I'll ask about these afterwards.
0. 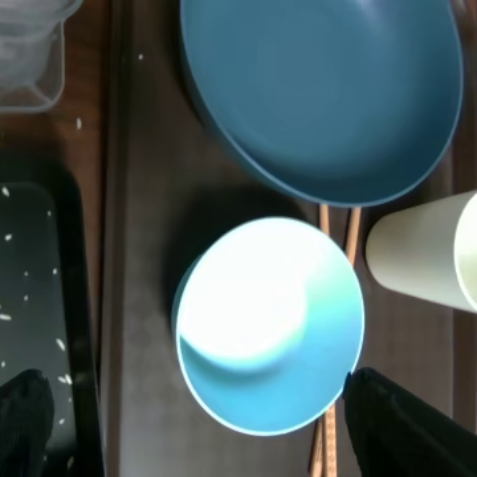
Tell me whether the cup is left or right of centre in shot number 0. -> Right.
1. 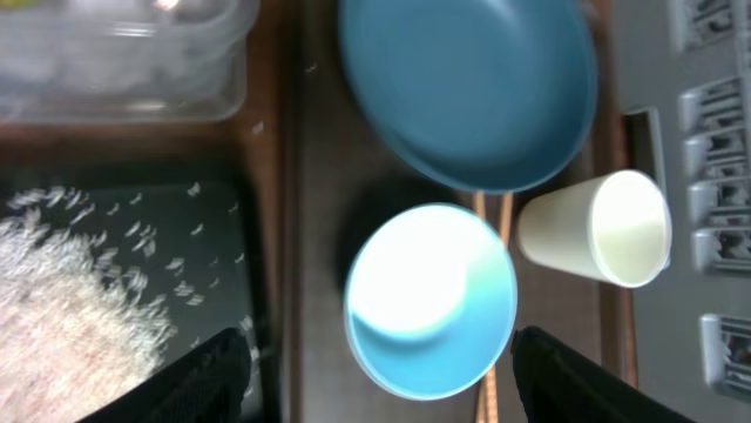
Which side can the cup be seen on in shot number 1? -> Right.
